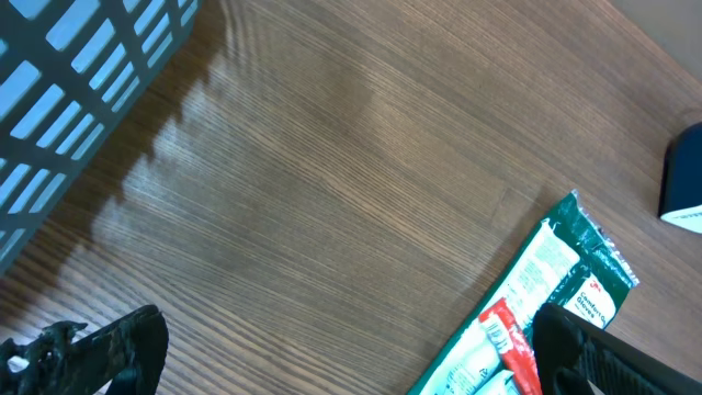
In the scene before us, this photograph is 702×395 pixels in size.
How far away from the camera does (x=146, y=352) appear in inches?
3.31

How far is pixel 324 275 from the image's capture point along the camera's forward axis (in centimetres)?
29.3

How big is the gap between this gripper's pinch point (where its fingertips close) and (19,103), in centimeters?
17.2

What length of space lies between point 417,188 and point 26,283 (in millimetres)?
298

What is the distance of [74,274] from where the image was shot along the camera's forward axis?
244 mm

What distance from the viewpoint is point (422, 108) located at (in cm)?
33.5

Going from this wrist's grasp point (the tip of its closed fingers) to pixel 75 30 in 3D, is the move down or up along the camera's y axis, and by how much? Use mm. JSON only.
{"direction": "up", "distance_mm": 109}

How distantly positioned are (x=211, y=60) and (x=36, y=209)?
0.517 ft

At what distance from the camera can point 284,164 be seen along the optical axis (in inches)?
11.51

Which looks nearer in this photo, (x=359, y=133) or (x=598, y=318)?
(x=359, y=133)

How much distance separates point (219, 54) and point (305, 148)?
0.334ft

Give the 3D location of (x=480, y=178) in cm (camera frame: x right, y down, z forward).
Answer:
(12.5, -2.0, 34.6)

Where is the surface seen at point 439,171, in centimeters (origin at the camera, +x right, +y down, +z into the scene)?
(8.1, -2.5, 33.4)

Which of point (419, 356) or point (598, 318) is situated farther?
point (598, 318)

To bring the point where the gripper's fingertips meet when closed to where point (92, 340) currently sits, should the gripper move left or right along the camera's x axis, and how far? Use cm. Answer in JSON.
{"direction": "left", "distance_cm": 5.1}

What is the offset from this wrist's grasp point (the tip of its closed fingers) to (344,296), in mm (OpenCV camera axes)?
(-5, 48, 201)

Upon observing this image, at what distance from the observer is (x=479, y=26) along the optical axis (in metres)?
0.36

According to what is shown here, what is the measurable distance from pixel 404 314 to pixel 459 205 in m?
0.11

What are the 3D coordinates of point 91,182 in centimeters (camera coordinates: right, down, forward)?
(-18.6, -1.1, 25.2)

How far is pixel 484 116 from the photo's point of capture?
35.4 centimetres

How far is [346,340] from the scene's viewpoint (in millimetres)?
293

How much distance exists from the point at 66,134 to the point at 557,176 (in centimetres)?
41.8

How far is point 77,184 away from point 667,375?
12.41 inches

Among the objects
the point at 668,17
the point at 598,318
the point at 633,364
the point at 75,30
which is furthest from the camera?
the point at 668,17

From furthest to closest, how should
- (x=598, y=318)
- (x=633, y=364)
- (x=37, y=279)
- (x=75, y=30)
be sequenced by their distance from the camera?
1. (x=598, y=318)
2. (x=37, y=279)
3. (x=75, y=30)
4. (x=633, y=364)

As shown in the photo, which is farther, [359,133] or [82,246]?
[359,133]

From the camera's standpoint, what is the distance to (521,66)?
374 millimetres
